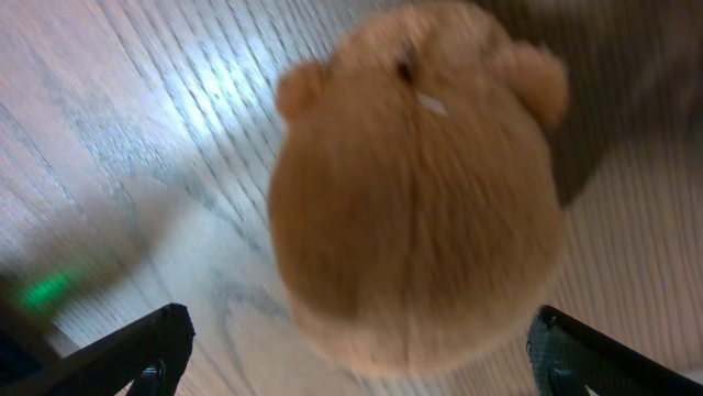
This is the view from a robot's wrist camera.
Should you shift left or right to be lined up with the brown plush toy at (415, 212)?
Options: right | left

right

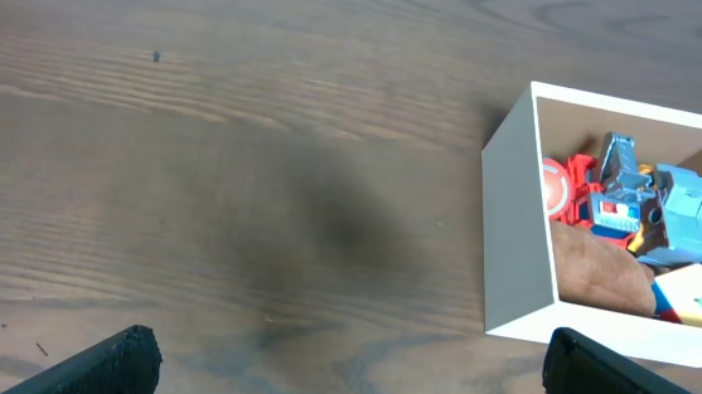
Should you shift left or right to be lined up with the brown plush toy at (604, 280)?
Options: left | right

right

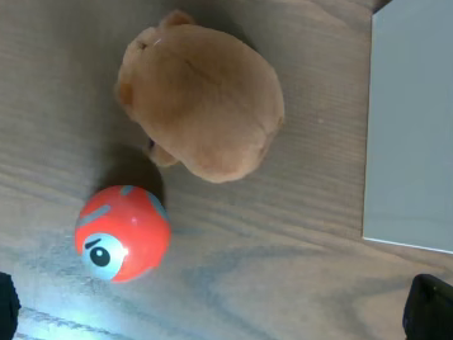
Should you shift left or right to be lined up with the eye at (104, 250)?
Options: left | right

left

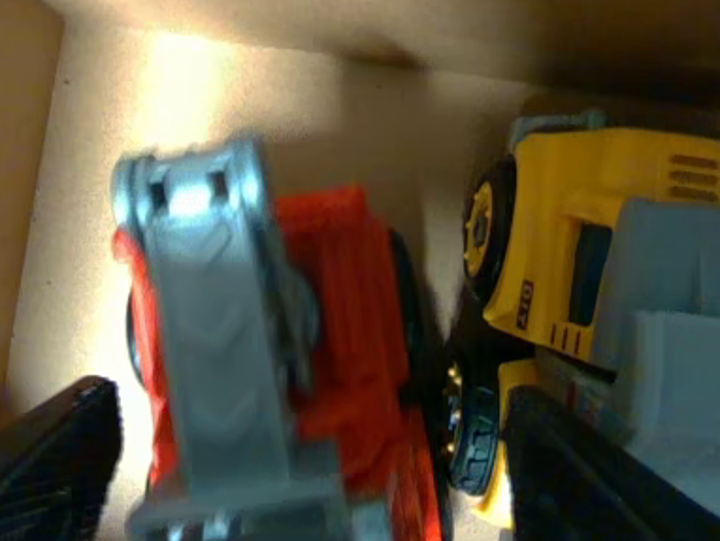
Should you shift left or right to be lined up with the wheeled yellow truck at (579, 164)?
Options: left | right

right

